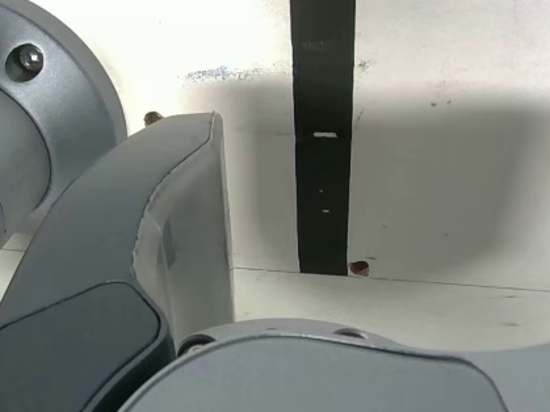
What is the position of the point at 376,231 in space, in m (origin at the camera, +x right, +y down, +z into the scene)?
(0.039, 0.010, 0.209)

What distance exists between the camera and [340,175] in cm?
19.5

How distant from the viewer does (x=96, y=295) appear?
0.071 m

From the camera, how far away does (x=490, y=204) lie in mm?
196

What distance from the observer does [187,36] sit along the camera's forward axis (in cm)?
16.7

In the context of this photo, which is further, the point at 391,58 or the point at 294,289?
the point at 294,289

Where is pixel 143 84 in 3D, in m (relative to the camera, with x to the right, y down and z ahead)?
(-0.048, -0.044, 0.179)

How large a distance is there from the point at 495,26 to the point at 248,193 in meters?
0.102

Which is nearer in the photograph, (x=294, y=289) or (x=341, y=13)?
(x=341, y=13)

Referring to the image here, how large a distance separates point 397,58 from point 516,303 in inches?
4.72

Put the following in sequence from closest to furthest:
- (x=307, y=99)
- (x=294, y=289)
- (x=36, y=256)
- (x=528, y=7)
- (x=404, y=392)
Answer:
1. (x=404, y=392)
2. (x=36, y=256)
3. (x=528, y=7)
4. (x=307, y=99)
5. (x=294, y=289)

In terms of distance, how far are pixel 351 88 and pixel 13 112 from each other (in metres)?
0.113

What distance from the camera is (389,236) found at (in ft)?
0.689

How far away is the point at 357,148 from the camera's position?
187mm

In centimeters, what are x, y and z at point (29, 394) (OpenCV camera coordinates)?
(-3.0, 2.3, 6.1)

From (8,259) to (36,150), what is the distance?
0.103 m

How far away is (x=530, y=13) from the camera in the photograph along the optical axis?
154 mm

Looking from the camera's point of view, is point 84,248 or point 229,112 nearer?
point 84,248

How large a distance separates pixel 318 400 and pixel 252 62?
5.29 inches

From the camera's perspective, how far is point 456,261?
0.214 m

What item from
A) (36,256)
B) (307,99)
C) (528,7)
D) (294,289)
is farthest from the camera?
(294,289)

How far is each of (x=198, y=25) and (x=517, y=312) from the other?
17.4cm

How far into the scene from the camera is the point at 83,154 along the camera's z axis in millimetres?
181
